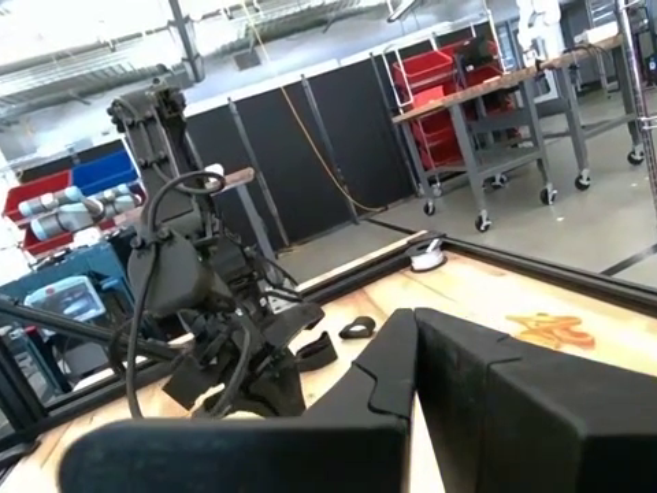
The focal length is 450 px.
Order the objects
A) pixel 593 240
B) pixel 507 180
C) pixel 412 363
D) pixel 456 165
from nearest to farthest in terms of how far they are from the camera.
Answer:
pixel 412 363 → pixel 593 240 → pixel 456 165 → pixel 507 180

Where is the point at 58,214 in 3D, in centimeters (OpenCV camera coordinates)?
(-151.6, -18.1, 263.8)

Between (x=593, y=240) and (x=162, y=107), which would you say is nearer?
(x=162, y=107)

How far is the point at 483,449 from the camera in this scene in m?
0.060

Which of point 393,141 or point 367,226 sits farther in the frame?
point 393,141

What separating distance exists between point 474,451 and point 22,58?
5.442 metres

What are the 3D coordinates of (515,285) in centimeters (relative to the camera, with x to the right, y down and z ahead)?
(24.6, 5.1, 56.3)

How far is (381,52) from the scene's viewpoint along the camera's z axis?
4553 millimetres

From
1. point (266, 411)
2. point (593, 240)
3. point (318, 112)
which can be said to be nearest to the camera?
point (266, 411)

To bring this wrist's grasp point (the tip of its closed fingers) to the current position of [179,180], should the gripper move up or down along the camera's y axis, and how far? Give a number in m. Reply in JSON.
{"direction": "up", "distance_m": 0.088}

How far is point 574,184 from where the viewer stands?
10.834 feet

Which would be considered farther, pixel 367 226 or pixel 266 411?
pixel 367 226

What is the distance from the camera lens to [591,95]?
14.132ft

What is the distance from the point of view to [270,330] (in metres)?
0.425

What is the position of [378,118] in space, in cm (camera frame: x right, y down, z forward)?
(53.8, -135.2, 466.8)

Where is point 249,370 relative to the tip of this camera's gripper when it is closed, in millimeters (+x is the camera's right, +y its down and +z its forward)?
(-92, 95, 308)

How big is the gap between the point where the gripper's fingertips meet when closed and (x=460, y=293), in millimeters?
527

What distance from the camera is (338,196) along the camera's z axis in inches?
187.08

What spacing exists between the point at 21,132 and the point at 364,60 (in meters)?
3.573

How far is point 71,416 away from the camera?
71.4cm

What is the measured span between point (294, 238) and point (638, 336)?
14.509 ft

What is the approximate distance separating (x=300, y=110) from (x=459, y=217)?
200.3 cm

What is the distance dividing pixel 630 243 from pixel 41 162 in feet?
17.071

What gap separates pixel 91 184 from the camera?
330.9 centimetres

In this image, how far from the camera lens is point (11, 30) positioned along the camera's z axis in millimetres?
4218

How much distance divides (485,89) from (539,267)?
112.41 inches

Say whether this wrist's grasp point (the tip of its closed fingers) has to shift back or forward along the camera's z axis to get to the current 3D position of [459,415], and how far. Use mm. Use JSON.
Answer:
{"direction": "back", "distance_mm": 37}
